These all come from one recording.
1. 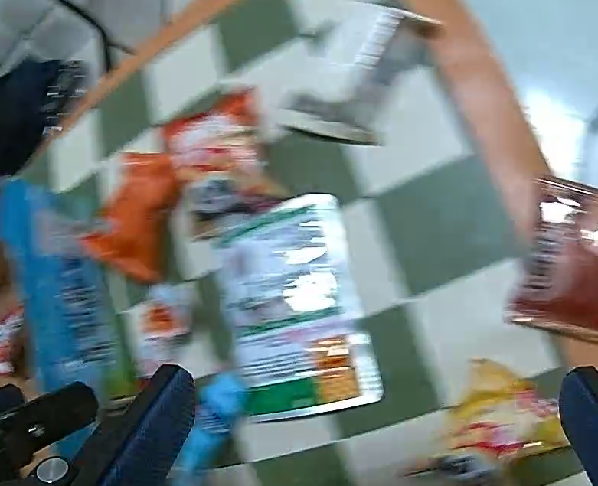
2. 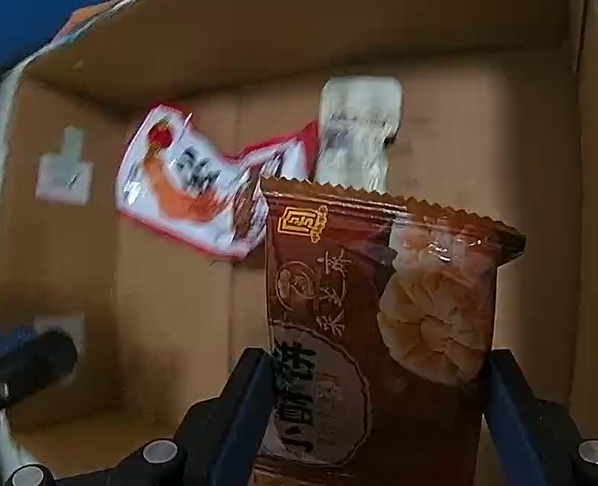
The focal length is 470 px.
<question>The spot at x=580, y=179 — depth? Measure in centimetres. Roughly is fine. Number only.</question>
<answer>20</answer>
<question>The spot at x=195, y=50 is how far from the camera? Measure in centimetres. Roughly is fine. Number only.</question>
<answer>27</answer>
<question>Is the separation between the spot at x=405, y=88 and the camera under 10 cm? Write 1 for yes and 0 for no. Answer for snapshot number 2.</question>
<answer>0</answer>
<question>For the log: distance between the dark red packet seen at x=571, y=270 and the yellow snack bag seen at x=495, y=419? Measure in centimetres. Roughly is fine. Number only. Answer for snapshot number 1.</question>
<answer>10</answer>
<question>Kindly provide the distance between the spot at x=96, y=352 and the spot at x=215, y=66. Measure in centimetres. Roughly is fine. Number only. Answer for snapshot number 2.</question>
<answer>24</answer>
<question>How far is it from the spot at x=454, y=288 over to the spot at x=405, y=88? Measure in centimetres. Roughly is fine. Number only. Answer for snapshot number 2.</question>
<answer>18</answer>
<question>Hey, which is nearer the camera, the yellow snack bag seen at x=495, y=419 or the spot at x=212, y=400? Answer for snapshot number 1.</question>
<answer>yellow snack bag seen at x=495, y=419</answer>
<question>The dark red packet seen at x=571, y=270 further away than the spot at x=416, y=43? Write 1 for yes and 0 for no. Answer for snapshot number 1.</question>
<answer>0</answer>
